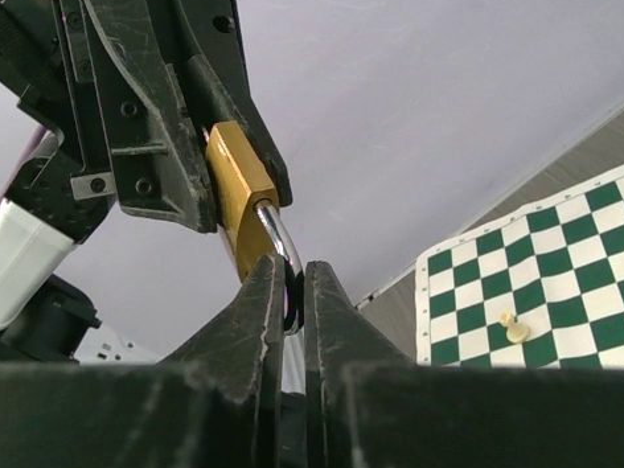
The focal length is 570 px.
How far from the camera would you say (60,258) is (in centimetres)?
42.8

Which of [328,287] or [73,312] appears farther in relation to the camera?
[73,312]

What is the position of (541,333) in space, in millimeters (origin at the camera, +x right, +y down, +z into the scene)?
(245, 106, 618)

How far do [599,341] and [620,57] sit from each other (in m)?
0.45

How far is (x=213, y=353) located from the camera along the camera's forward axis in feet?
0.28

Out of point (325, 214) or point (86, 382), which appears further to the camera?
point (325, 214)

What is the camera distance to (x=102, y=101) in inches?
8.31

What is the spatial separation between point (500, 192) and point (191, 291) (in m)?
0.49

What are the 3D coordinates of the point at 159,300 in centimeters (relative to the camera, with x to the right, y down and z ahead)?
(-23.0, 10.0, 86.7)

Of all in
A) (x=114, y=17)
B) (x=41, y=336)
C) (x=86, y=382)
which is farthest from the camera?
(x=41, y=336)

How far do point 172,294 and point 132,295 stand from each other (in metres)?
0.06

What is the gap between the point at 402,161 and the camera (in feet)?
2.70

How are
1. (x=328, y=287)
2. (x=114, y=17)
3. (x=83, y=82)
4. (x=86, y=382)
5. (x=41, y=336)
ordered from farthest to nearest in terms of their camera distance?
(x=41, y=336)
(x=83, y=82)
(x=114, y=17)
(x=328, y=287)
(x=86, y=382)

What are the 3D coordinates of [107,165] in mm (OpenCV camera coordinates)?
(-83, -28, 229)

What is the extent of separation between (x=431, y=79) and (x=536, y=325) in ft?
1.15

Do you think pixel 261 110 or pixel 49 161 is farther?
pixel 261 110

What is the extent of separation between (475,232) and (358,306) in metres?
0.22

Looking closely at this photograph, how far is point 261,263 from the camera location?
0.14 m

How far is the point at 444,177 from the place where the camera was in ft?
2.77

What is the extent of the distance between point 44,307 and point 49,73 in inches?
10.59

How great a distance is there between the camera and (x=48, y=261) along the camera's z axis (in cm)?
42.7

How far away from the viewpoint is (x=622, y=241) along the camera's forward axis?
2.054 feet

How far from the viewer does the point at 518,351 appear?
0.62 metres
